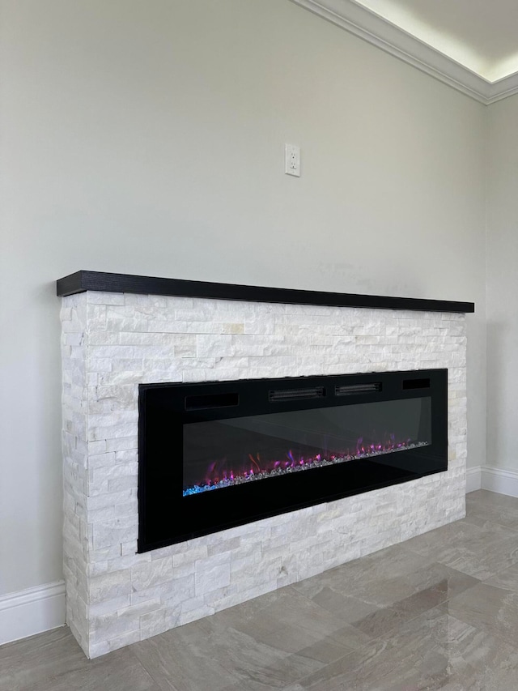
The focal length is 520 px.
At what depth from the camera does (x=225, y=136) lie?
2152 mm

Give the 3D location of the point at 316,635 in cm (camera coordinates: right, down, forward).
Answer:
(18, 93, 166)

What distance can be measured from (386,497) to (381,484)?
7cm

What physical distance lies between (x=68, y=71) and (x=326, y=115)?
1.24m

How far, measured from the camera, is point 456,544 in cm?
239

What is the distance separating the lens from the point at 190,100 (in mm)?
2051

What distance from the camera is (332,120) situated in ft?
8.30

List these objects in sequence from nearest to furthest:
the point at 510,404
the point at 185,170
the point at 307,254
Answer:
the point at 185,170, the point at 307,254, the point at 510,404

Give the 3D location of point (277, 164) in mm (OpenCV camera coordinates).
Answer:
(82, -818, 2324)

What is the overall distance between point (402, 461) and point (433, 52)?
2.26 m

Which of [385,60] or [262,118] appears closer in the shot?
[262,118]

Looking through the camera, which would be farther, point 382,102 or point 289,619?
point 382,102

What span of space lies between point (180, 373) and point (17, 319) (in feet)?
1.84

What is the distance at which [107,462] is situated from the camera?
1593 millimetres

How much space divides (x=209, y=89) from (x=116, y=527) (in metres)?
1.71

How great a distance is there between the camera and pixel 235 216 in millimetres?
2191

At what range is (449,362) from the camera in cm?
267

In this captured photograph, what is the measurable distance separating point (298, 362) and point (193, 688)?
1132 mm

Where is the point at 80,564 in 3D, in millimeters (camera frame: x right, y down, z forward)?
(-561, 686, 1618)

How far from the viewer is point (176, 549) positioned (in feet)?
5.66

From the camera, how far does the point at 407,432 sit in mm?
2510

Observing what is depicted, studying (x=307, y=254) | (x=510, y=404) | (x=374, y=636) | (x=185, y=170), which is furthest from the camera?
(x=510, y=404)

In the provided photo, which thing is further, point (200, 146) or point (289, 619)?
point (200, 146)
